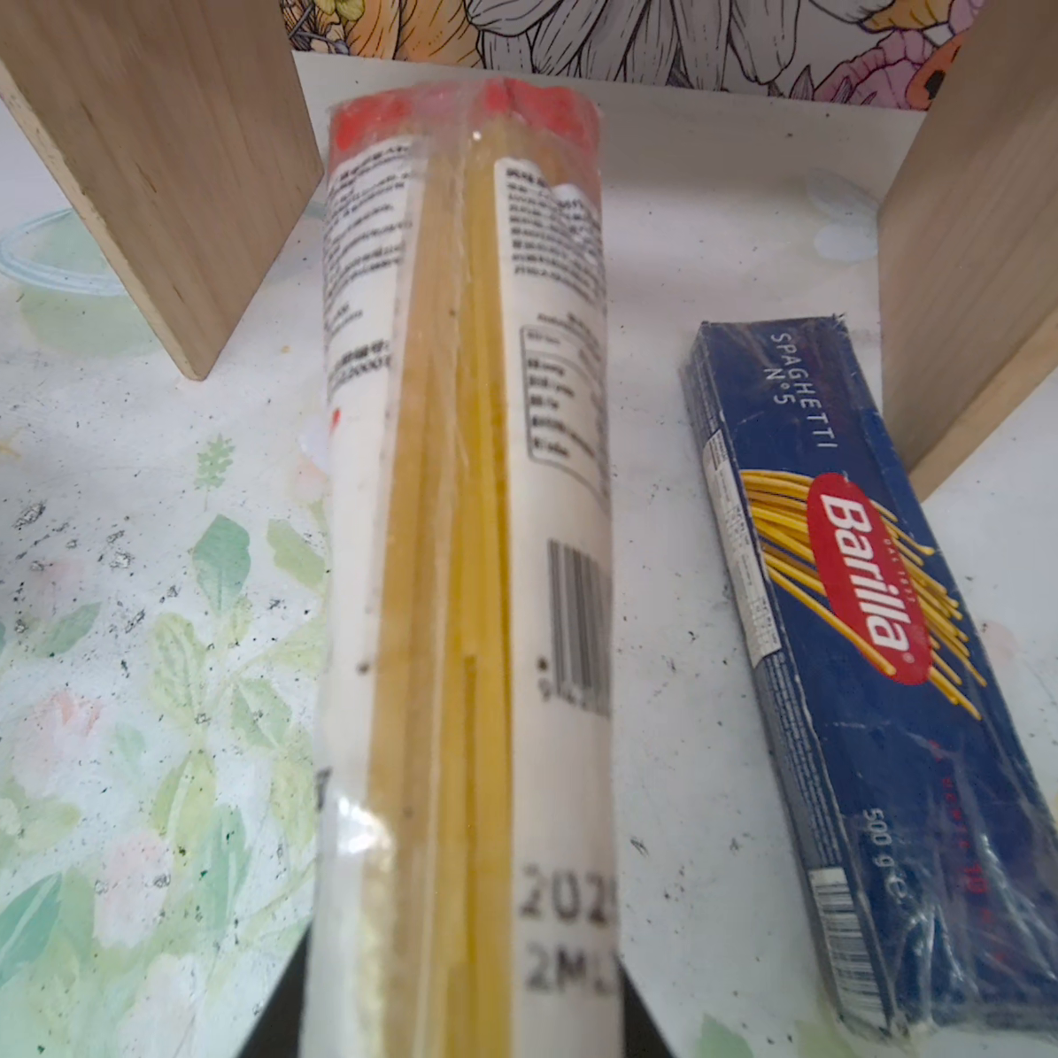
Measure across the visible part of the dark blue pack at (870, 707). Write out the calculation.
Actual size ≈ 7.8 cm
Opposite edges: (772, 745), (987, 663)
Apparent size = √((987 − 772)² + (745 − 663)²) = 230 px
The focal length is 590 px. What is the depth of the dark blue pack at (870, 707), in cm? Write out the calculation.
Depth = focal length × actual size / apparent size = 590 × 7.8 / 230 = 20.0 cm
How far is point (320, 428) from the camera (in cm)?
33.5
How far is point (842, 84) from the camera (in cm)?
42.4
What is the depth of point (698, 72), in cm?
45.1
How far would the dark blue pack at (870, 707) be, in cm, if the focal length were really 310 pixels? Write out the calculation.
Depth = focal length × actual size / apparent size = 310 × 7.8 / 230 = 10.5 cm
